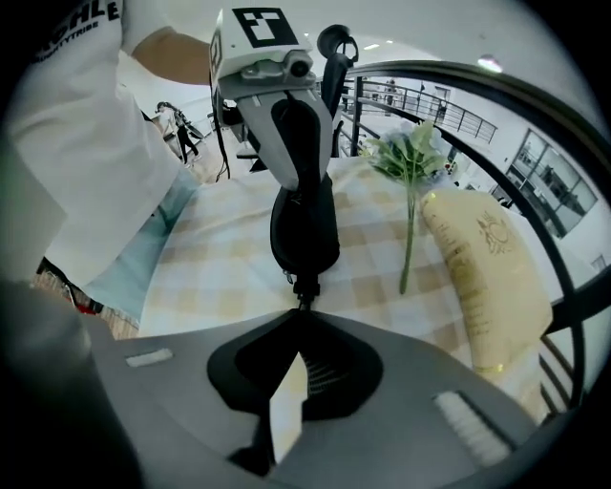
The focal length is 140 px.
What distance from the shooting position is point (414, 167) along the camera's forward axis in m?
0.19

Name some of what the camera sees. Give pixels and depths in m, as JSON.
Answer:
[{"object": "case", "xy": [303, 230], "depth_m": 0.126}]

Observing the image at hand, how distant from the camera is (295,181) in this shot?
4.94 inches

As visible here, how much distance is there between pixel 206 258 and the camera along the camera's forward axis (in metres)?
0.18

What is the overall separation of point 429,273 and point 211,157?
334.2 cm

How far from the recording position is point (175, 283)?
0.16 meters

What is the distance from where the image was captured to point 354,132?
898 mm

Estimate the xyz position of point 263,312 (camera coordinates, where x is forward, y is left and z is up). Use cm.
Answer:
(13.4, 4.0, -7.4)

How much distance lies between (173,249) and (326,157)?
0.900 feet

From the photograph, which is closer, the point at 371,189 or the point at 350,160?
the point at 371,189

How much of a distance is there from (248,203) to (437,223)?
11.01 inches

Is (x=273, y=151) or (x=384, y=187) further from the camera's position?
(x=384, y=187)

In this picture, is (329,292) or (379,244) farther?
(379,244)

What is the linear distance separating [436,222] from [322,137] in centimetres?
16.9

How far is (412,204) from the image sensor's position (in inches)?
7.56

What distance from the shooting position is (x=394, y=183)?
22.5 centimetres

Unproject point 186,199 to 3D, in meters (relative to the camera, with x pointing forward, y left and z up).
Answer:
(0.280, 0.276, 0.096)

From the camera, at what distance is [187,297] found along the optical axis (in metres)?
0.15
